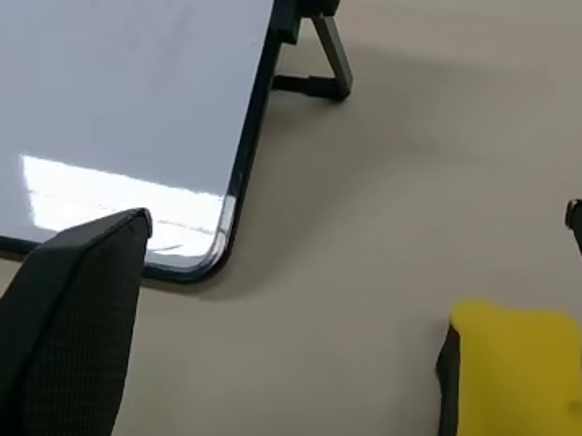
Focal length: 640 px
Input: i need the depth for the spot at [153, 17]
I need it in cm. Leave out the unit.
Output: 23.2
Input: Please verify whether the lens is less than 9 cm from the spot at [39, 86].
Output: nope
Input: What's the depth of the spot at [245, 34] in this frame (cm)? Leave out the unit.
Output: 22.3
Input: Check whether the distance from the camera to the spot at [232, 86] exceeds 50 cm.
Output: nope
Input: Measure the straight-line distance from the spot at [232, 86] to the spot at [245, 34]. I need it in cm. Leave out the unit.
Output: 2.0
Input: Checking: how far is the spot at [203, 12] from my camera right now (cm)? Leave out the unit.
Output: 22.9
